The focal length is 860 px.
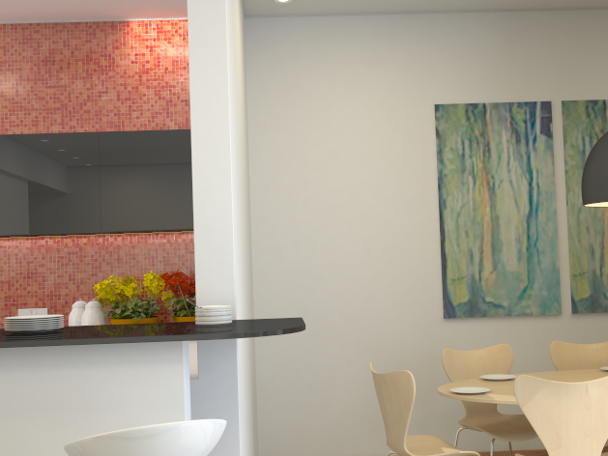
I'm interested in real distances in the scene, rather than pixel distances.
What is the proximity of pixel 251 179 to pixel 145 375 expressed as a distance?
10.7 ft

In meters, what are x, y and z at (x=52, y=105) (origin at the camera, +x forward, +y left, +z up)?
(5.95, 1.74, 0.85)

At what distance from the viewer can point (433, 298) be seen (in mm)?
5963

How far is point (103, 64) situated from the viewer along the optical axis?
597 cm

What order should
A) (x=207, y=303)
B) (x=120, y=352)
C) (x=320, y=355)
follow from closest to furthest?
(x=120, y=352), (x=207, y=303), (x=320, y=355)

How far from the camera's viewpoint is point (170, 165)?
5.60 m

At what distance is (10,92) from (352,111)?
238 centimetres

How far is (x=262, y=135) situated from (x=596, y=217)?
242 centimetres

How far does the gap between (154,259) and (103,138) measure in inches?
35.6

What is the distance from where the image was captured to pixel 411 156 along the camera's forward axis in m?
6.01

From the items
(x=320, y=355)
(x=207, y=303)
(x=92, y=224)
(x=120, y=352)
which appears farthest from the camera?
(x=320, y=355)

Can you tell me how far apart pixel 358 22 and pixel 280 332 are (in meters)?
3.72

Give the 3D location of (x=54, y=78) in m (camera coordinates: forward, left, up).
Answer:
(5.96, 1.73, 1.04)

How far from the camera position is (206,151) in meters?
3.47

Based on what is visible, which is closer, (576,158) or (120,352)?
(120,352)

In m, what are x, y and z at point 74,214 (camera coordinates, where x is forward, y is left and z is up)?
(5.57, 1.49, 0.08)

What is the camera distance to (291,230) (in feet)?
19.5

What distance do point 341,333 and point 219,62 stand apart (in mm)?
2879

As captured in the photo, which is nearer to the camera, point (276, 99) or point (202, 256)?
point (202, 256)

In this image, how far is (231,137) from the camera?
357 centimetres

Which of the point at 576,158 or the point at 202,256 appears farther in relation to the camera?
the point at 576,158

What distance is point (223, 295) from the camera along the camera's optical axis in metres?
3.45

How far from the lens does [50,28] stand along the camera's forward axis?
597cm
